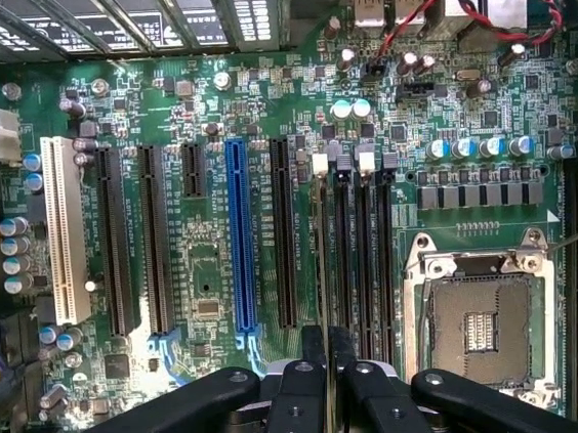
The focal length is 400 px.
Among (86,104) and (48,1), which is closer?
(48,1)

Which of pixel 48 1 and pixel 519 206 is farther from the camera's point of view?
pixel 519 206

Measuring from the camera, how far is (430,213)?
199 mm

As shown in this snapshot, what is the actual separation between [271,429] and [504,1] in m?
0.18

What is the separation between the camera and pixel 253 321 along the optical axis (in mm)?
192

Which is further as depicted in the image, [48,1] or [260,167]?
[260,167]

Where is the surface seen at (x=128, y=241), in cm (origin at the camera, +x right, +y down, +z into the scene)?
(-7.9, 1.2, 19.8)

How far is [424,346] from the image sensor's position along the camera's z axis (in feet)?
0.66

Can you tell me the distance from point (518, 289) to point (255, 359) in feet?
0.44

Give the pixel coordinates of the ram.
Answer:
(323, 271)

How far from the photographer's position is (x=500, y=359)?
0.20m

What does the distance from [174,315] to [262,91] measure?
0.12 metres

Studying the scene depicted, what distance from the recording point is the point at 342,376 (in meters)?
0.11

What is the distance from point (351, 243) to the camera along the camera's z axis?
0.20m

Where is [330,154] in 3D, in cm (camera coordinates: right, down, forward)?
(2.0, -3.0, 19.4)

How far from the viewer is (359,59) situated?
0.641 feet

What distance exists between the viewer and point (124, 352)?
20.1cm

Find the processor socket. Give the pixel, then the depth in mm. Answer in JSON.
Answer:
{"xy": [478, 323], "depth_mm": 200}

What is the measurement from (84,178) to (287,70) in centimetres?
11.1
